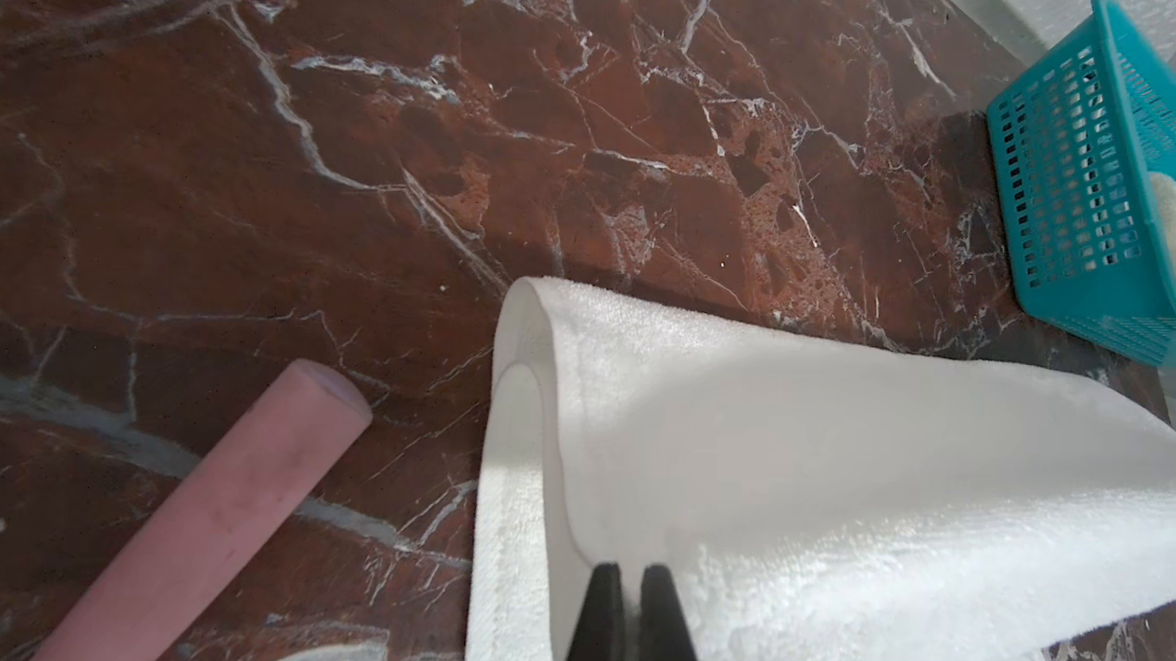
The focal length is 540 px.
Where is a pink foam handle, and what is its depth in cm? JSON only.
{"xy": [224, 510], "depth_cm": 12.7}
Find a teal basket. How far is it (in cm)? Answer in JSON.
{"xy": [1098, 120], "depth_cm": 40.1}
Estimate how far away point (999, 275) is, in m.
0.45
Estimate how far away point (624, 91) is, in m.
0.26
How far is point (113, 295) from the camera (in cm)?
14.6
